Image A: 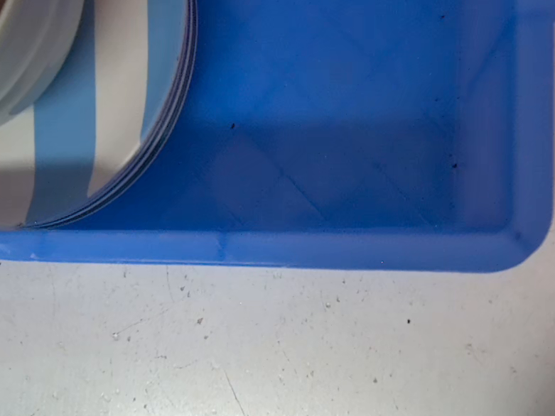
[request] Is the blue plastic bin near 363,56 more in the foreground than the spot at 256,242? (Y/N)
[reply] N
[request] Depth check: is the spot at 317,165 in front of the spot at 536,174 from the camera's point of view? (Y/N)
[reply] N
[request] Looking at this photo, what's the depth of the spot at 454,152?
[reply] 24.2cm
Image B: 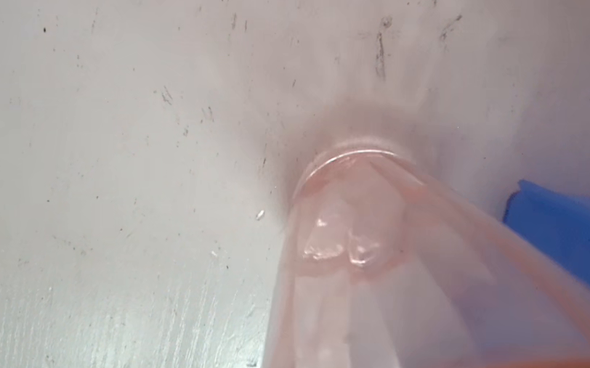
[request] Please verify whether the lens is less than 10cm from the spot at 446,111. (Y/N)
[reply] N
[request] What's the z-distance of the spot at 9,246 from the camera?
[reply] 19.7cm
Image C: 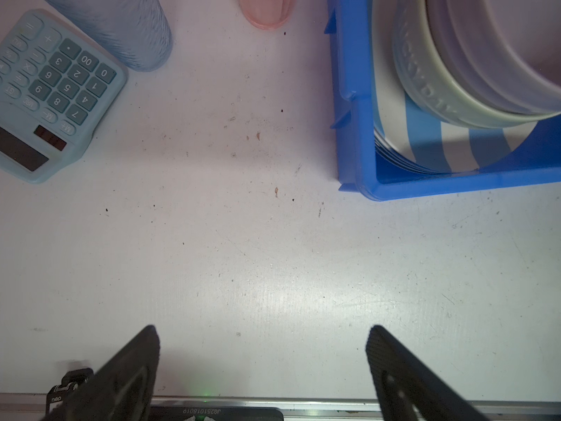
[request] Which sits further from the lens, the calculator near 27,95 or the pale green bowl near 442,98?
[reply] the calculator
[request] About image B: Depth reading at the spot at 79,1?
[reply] 17.8cm
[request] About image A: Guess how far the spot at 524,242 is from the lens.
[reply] 14.8cm
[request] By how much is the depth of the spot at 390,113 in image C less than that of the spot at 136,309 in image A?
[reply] 4.9cm
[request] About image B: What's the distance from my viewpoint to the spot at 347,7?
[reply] 19.0cm
